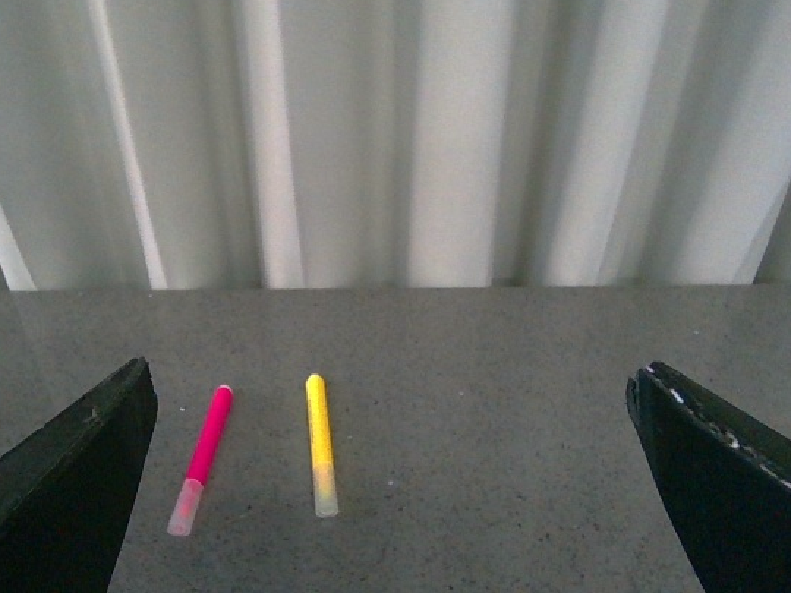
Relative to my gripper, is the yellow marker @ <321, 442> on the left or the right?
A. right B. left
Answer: B. left
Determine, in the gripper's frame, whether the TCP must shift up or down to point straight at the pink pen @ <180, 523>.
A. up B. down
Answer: B. down
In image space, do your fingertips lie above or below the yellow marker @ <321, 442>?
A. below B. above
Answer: B. above
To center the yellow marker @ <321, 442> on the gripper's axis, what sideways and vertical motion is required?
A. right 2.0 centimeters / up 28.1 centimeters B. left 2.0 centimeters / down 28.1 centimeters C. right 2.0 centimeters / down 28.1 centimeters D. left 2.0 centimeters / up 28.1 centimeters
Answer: B. left 2.0 centimeters / down 28.1 centimeters
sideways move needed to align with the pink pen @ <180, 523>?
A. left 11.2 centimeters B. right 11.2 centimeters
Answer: A. left 11.2 centimeters
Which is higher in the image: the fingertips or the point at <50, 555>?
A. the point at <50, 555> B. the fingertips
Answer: B. the fingertips
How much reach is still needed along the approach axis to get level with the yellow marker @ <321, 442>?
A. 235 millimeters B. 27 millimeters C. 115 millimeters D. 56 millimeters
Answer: A. 235 millimeters
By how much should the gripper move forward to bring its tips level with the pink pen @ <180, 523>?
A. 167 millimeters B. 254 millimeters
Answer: A. 167 millimeters
